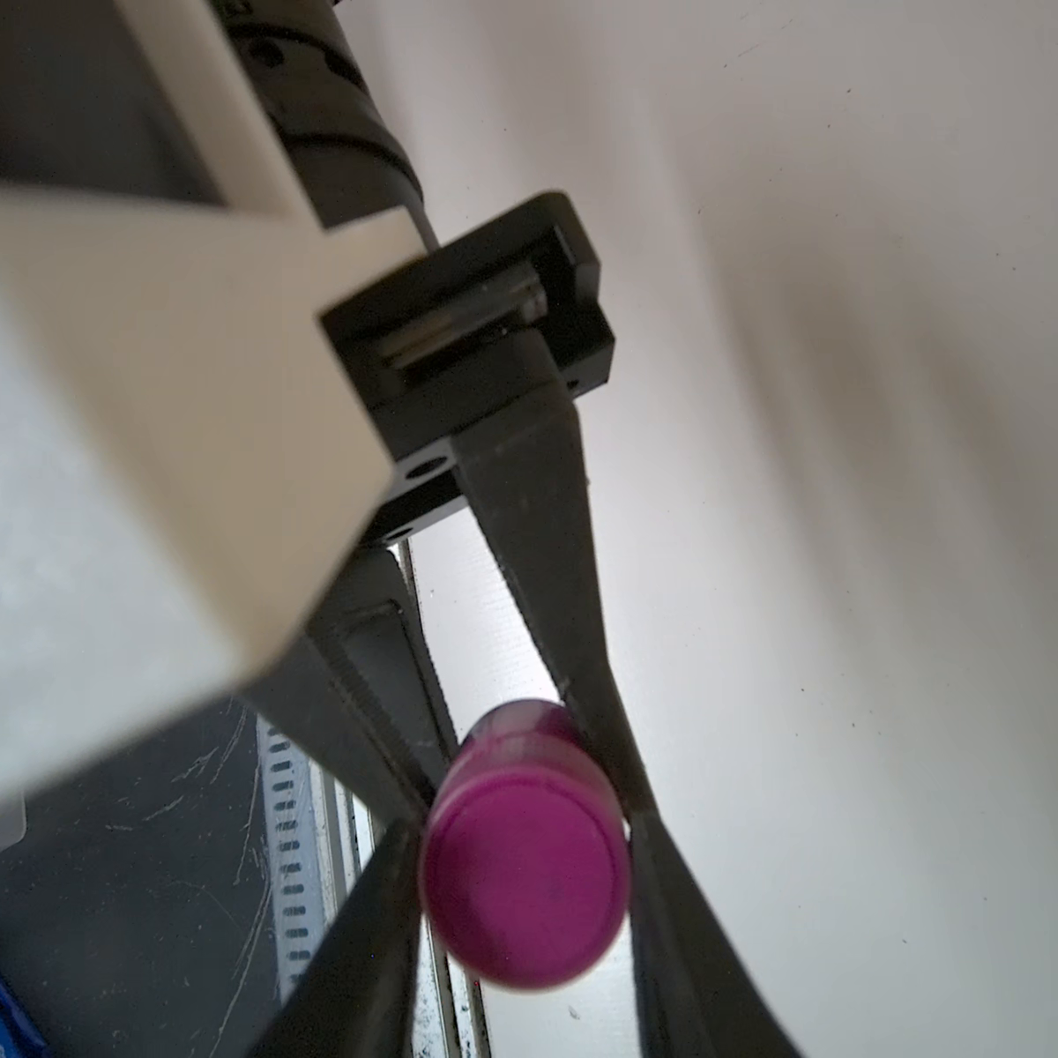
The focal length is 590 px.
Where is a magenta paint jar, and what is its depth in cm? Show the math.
Location: (522, 857)
Opposite edges: (424, 844), (626, 844)
Apparent size = 626 - 424 = 202 px
True size ≈ 2.9 cm
Depth = focal length · true size / apparent size = 590 · 2.9 / 202 = 8.5 cm
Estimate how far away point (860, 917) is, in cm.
24.5
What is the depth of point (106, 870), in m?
0.419
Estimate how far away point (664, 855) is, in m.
0.084
